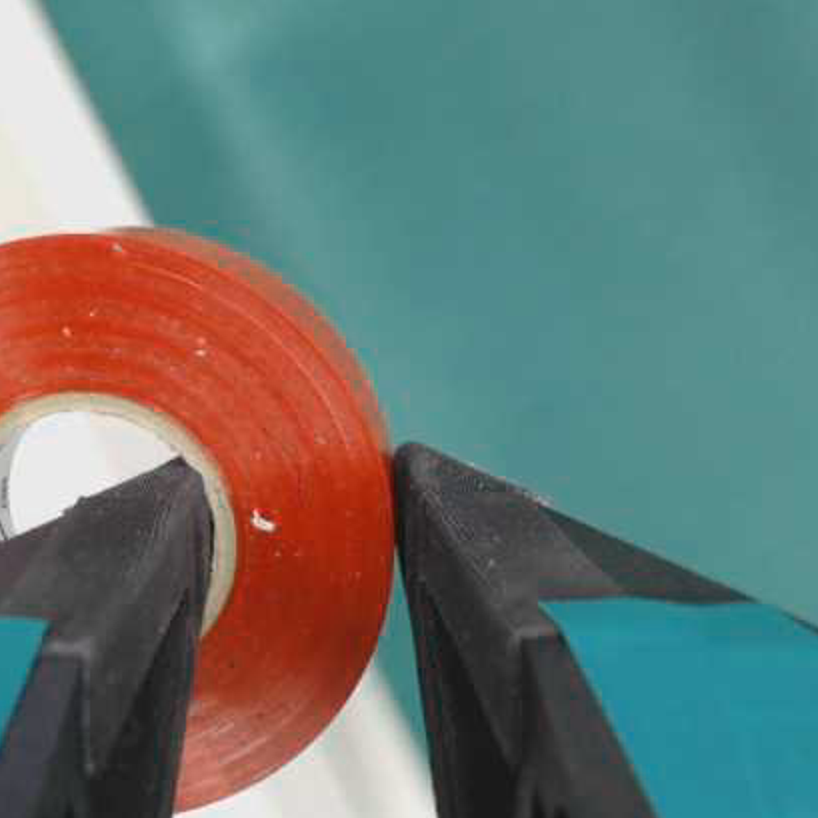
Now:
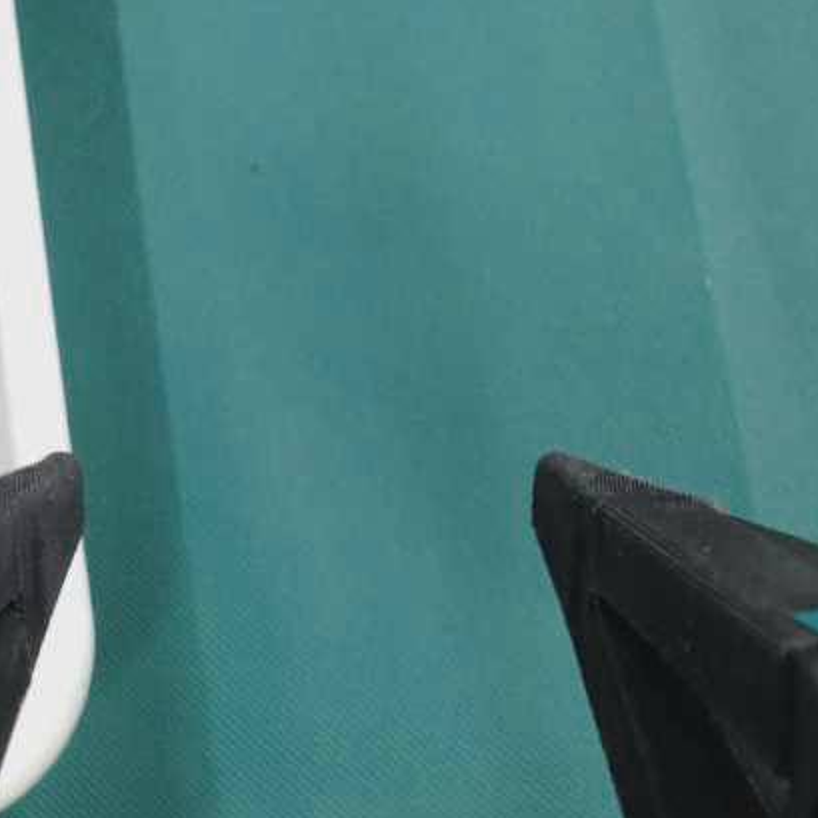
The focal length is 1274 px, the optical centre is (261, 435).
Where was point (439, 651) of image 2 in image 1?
out of view
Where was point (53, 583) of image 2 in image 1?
on the gripper
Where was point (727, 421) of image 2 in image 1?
out of view
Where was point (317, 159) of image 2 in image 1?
[601, 388]
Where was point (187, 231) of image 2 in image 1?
hidden
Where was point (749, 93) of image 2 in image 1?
out of view
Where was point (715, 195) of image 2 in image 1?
out of view
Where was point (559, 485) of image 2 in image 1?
on the gripper
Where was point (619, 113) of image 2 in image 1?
out of view
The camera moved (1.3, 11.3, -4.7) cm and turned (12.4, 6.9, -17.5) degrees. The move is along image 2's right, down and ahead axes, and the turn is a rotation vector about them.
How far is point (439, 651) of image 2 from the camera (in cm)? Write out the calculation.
Same point in image 1: out of view, so can't triangulate
Depth by eye ≈ 24.9 cm
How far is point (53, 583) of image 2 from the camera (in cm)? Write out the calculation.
Same point in image 1: it moves with the camera, so can't triangulate
Depth by eye ≈ 15.7 cm
